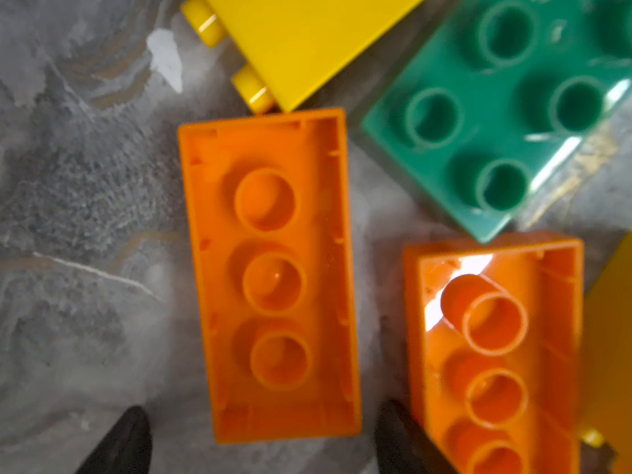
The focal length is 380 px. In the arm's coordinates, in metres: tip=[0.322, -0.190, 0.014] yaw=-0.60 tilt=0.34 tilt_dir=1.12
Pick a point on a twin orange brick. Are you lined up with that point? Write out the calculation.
Twin orange brick: at (491, 298)
Spot straight below the gripper: (258, 418)
Error right in the image: about 0.051 m
Error up in the image: about 0.034 m
Image right, in the arm's axes = (cos(yaw), sin(yaw)) = (cos(-0.60), sin(-0.60)) = (0.825, -0.565)
Image up, in the arm's axes = (-sin(yaw), cos(yaw)) = (0.565, 0.825)
Move = error right * image right + error up * image up = 0.051 * (0.825, -0.565) + 0.034 * (0.565, 0.825) = (0.061, -0.001) m
Goal = tip + move = (0.322, -0.190) + (0.061, -0.001) = (0.383, -0.191) m
Length of the move = sqrt(0.061^2 + (-0.001)^2) = 0.061 m
Lined up (within 0.02 m)? 0.061 >= 0.02, so no
